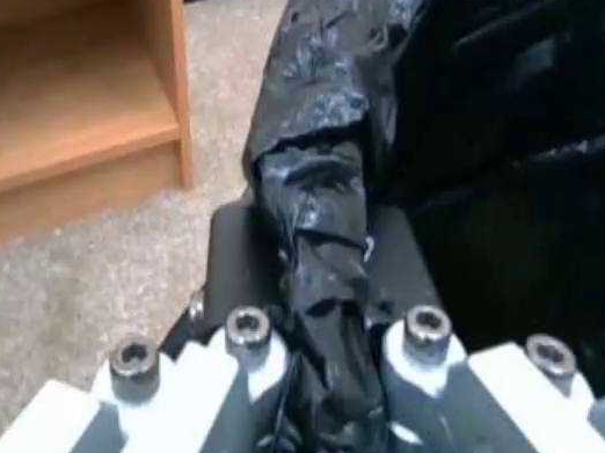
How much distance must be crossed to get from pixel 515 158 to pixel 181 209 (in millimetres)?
494

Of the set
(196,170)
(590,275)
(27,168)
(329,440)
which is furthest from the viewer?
(196,170)

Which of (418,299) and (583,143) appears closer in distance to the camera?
(418,299)

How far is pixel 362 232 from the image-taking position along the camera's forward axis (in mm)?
101

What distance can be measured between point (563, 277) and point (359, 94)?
149 mm

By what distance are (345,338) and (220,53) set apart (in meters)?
0.819

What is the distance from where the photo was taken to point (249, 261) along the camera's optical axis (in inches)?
4.32

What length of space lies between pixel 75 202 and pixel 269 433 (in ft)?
1.886

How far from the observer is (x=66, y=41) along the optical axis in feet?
2.395

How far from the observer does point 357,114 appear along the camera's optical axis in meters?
0.106

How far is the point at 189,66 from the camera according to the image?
2.745ft

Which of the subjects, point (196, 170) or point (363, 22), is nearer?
point (363, 22)

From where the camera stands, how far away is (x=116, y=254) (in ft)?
1.958

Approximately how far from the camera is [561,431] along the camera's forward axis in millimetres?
74

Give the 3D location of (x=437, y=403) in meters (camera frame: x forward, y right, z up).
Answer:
(0.088, 0.020, -0.020)

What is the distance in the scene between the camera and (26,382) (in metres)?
0.494

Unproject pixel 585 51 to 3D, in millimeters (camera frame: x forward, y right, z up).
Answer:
(187, 90, 42)

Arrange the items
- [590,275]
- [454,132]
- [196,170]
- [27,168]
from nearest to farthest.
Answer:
[454,132], [590,275], [27,168], [196,170]

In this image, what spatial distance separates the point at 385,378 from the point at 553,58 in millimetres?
130

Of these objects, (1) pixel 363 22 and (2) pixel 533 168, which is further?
(2) pixel 533 168

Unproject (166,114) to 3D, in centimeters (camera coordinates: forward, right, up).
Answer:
(63.0, -15.6, 9.7)

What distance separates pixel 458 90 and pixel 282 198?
10.2 centimetres

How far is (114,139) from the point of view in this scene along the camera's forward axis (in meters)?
0.598
